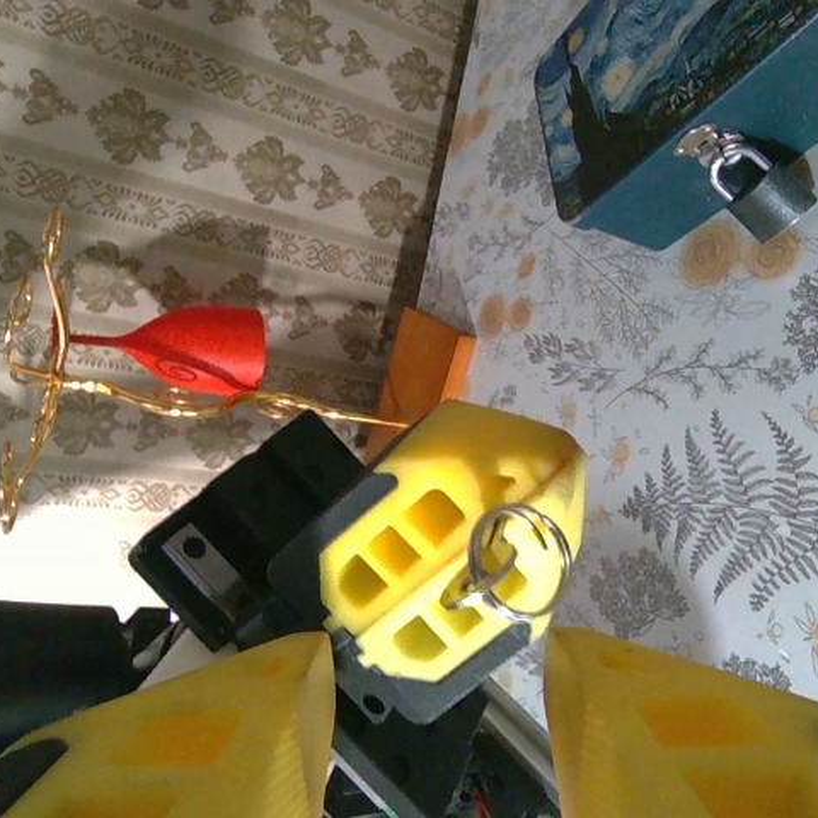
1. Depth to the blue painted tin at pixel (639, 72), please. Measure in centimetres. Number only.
34.4
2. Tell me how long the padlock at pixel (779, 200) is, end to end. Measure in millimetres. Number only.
52
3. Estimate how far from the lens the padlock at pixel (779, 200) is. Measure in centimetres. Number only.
32.6
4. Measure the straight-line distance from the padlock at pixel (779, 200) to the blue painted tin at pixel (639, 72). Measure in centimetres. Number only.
9.8
